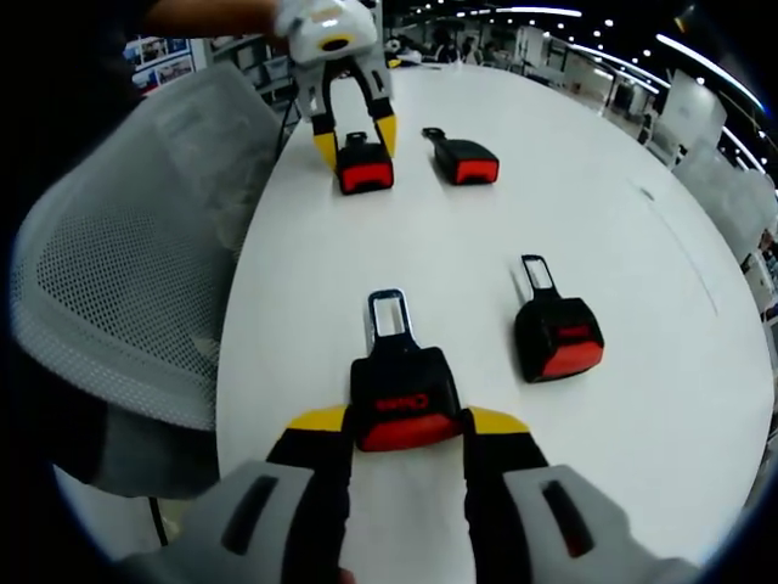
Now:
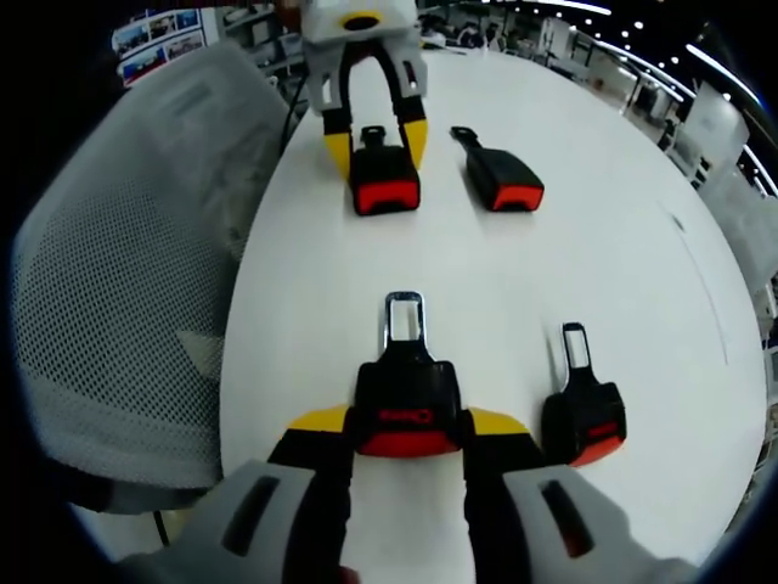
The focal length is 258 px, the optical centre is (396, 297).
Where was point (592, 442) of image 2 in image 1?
[565, 343]
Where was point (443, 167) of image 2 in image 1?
[415, 158]
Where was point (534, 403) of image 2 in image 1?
[507, 327]
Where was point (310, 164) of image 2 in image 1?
[303, 164]
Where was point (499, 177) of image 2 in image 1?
[458, 155]
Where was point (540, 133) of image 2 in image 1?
[504, 128]
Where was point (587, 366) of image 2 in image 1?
[551, 287]
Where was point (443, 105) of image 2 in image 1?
[416, 112]
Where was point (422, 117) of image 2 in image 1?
[391, 113]
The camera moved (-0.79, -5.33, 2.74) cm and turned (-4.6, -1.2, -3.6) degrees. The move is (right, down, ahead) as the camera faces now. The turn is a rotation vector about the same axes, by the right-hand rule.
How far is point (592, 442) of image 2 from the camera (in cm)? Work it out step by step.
Same point in image 1: (565, 343)
Lens distortion: too large to triangulate
Depth ≈ 8.8 cm
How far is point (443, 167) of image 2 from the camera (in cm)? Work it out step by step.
Same point in image 1: (415, 158)
Lens distortion: too large to triangulate
Depth ≈ 22.2 cm
